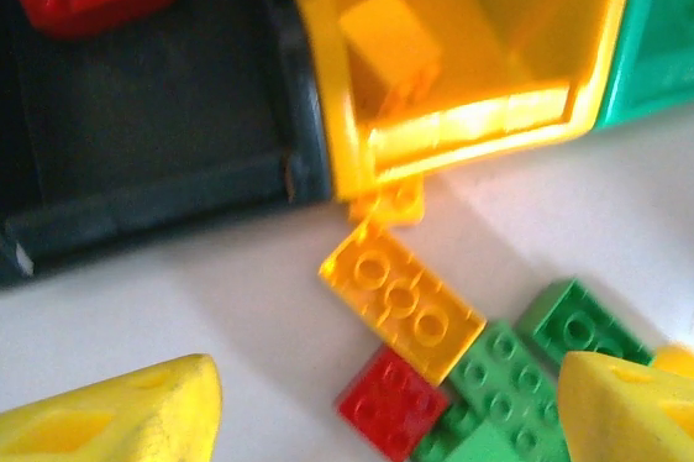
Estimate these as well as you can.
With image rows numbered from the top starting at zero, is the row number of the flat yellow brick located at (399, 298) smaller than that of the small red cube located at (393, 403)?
yes
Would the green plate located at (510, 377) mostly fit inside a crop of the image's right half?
yes
